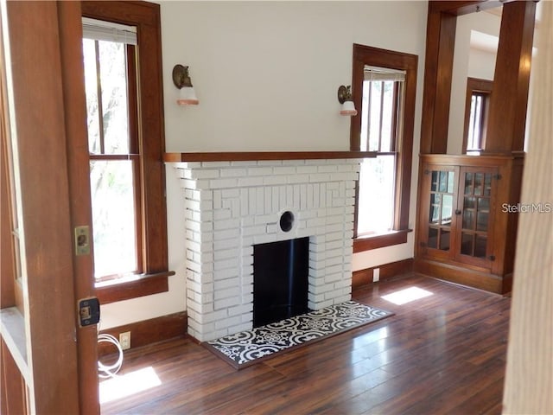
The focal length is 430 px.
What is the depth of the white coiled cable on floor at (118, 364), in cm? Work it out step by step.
Edge pixels: (109, 333), (108, 378)
Real span ≈ 29.0 cm
Span in pixels = √((109 − 108)² + (378 − 333)²) = 45 px
Distance = focal length × real span ÷ span in pixels = 430 × 29.0 ÷ 45 = 277.1 cm
